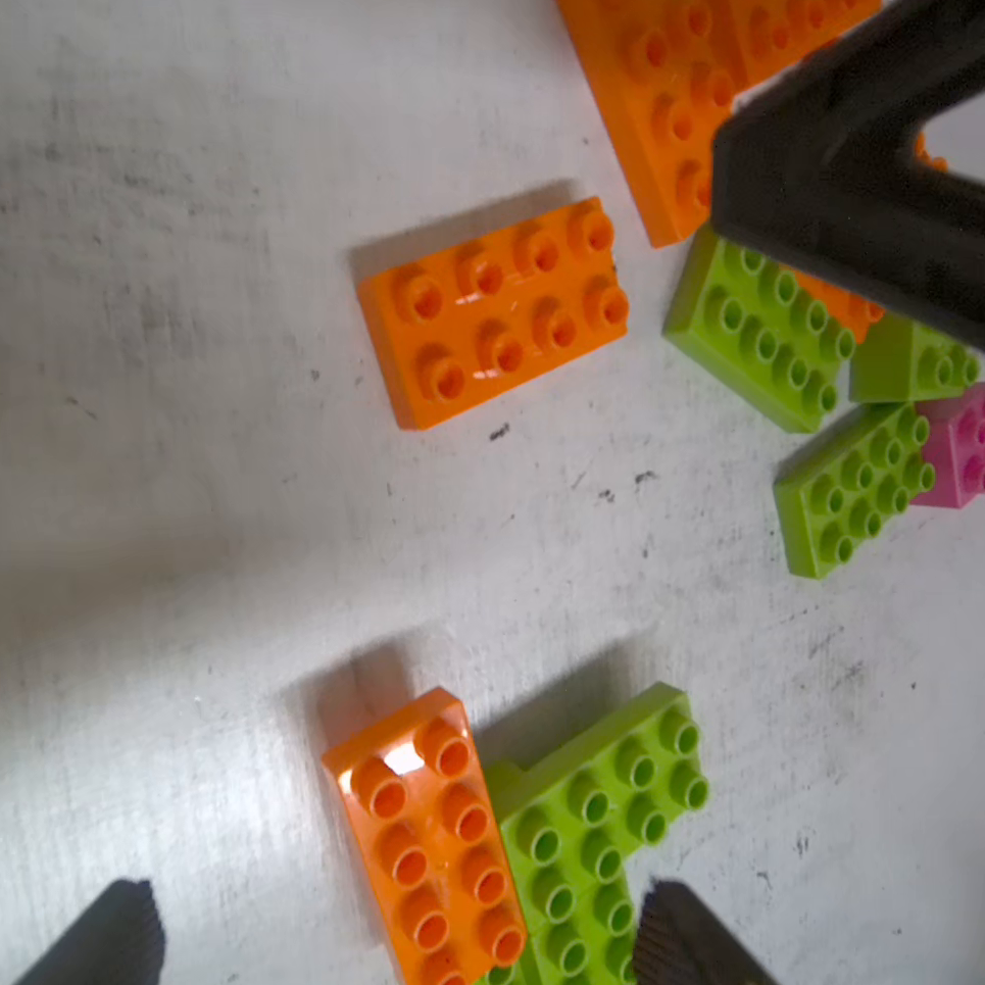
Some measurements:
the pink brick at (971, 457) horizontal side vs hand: Right.
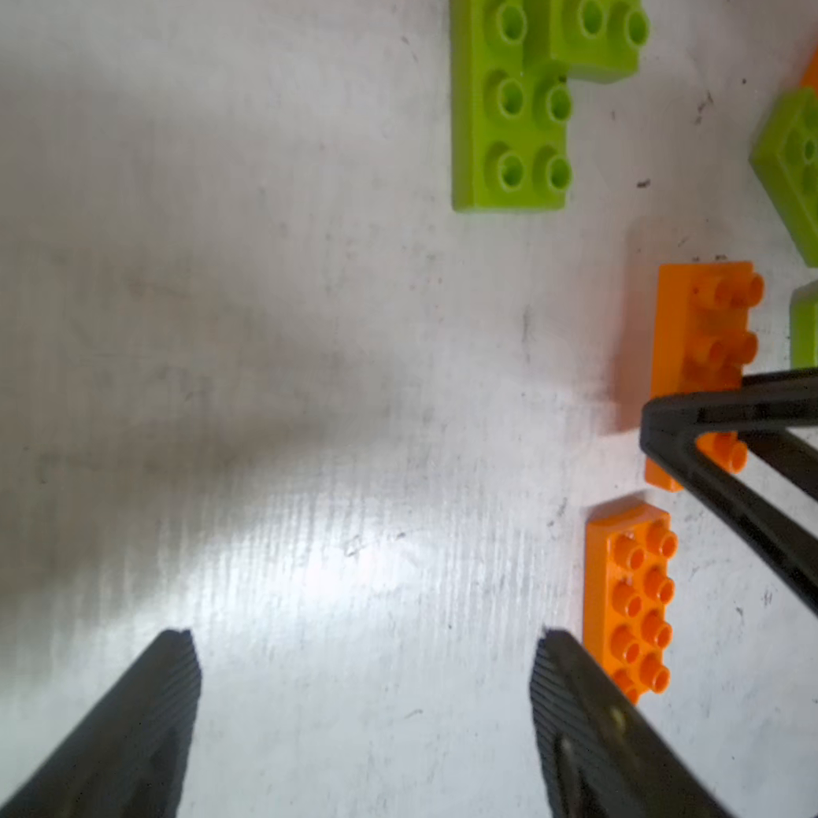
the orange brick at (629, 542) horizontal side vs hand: Right.
